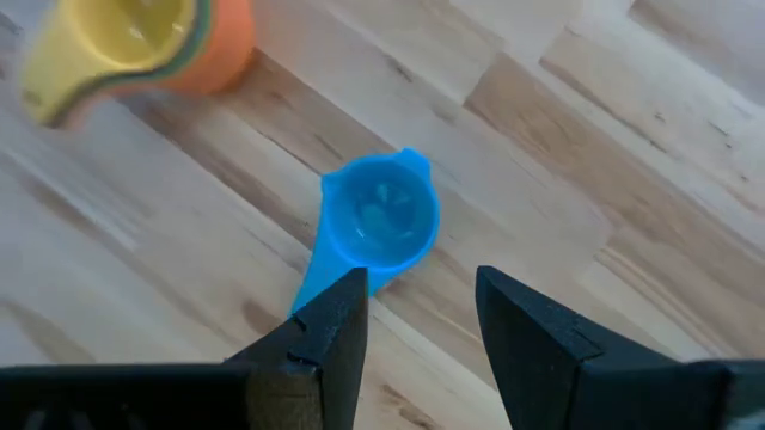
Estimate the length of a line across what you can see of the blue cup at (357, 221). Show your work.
True size ≈ 7.3 cm
Opposite edges: (345, 167), (373, 291)
Apparent size = √((373 − 345)² + (291 − 167)²) = 127 px
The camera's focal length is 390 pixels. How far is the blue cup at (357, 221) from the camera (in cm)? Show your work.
Distance from the camera = focal length × true size ÷ apparent size = 390 × 7.3 ÷ 127 = 22.4 cm
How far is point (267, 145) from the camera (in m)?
0.258
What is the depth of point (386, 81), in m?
0.239
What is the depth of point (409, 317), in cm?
25.6
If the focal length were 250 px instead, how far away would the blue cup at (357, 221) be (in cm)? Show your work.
Distance from the camera = focal length × true size ÷ apparent size = 250 × 7.3 ÷ 127 = 14.4 cm
